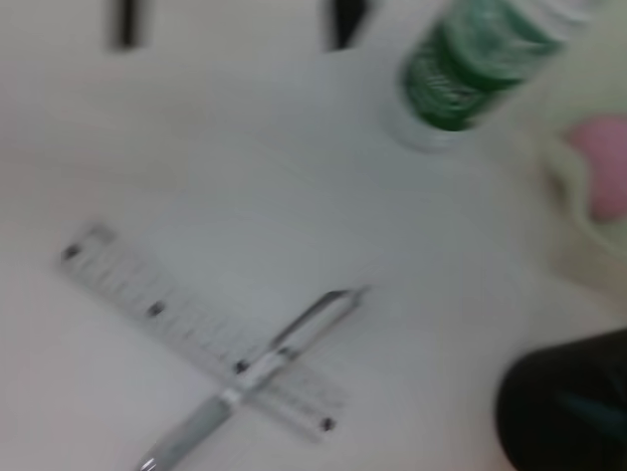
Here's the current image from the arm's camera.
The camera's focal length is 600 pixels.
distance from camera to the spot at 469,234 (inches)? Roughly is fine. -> 14in
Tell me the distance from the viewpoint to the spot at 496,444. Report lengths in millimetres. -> 321mm
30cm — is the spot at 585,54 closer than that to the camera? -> no
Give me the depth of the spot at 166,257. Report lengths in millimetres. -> 305mm
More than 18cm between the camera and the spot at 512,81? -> yes
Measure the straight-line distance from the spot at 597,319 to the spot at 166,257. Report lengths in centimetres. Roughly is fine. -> 25cm
